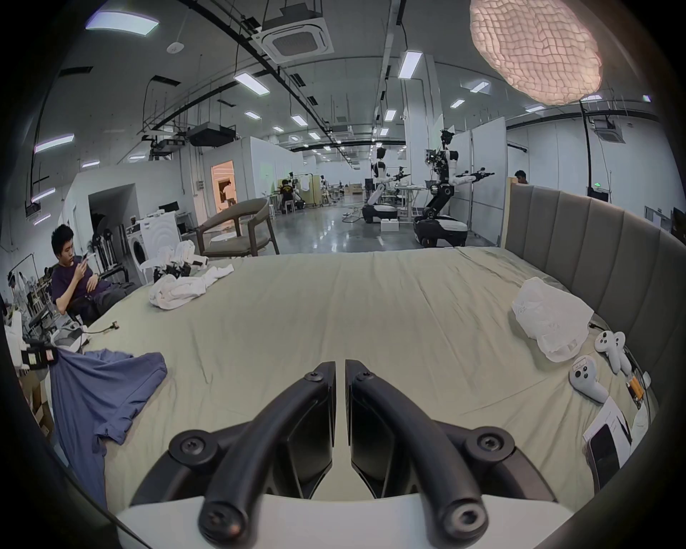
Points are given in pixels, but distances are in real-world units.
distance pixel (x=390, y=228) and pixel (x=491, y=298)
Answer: 2.97 metres
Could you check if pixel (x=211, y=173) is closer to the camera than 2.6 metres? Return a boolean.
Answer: false
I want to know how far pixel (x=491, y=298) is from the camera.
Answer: 0.49 metres
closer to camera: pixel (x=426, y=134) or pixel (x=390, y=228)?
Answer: pixel (x=390, y=228)
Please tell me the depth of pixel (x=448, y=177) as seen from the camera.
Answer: 2.08 metres
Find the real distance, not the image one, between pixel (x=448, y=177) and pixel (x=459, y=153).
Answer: 1.49 metres
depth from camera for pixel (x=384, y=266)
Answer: 0.77 metres
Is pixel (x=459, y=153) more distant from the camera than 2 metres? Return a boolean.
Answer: true
